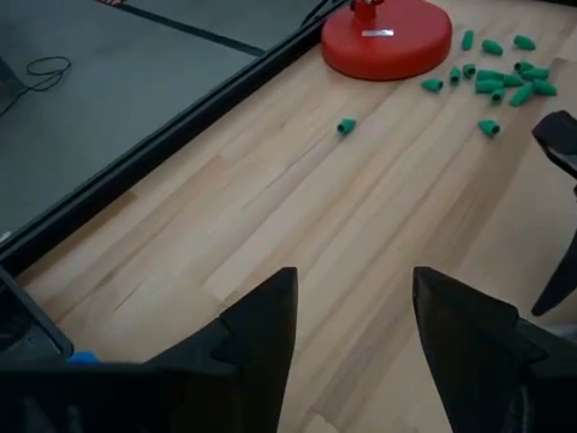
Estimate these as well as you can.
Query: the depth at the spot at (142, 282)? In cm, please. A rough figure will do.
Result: 30
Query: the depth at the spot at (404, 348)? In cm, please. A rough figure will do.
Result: 23
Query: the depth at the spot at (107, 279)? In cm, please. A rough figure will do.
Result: 31
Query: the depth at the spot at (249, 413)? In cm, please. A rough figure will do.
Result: 6
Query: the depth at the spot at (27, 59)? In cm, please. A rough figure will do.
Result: 257
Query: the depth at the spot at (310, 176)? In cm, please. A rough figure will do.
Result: 34
